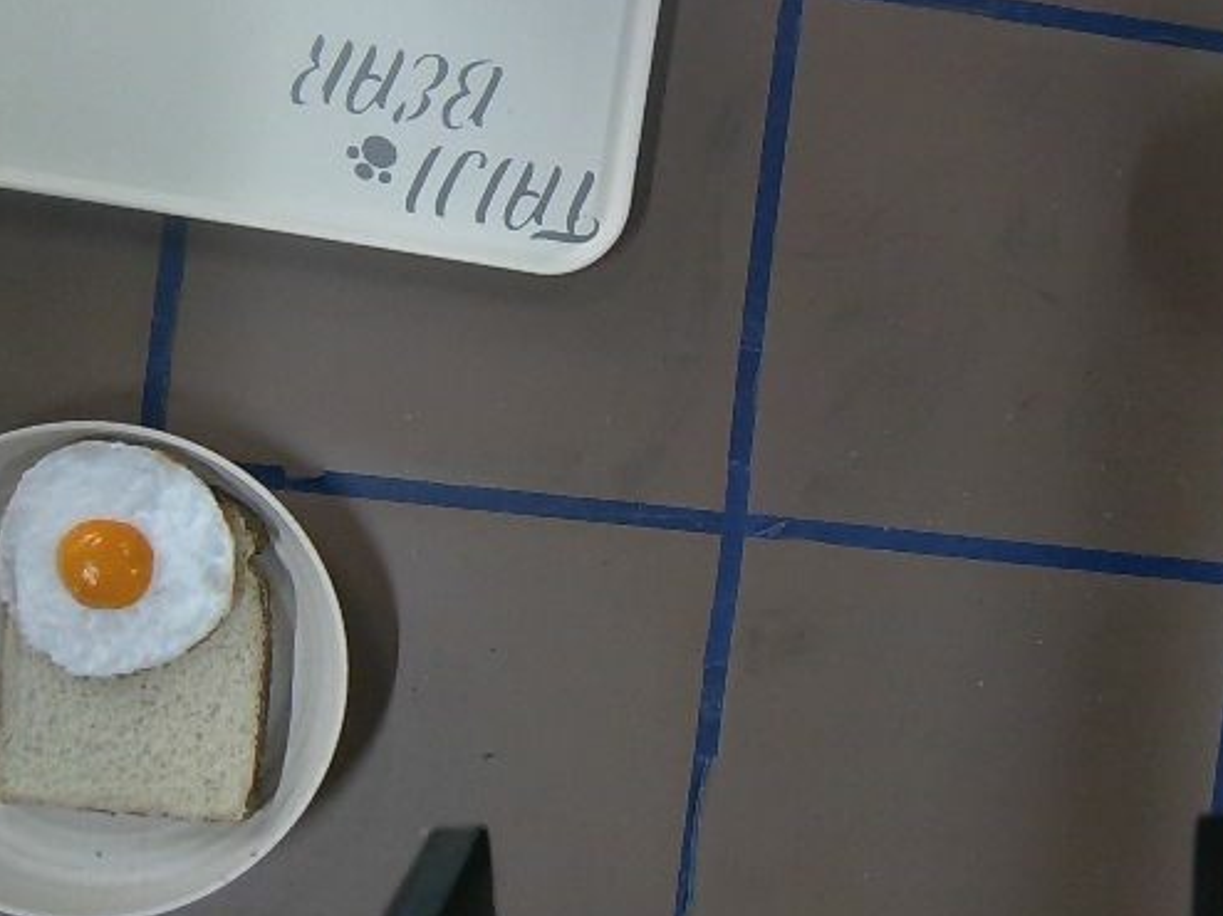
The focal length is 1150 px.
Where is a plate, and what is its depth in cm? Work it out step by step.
Location: (48, 865)
Edges: (149, 429), (149, 914)
Size in the image = 914 − 429 = 485 px
Real size ≈ 19.6 cm
Depth = focal length × real size / size in the image = 1150 × 19.6 / 485 = 46.5 cm
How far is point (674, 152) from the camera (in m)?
0.494
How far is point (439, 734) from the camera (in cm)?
49.2
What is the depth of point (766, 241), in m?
0.499
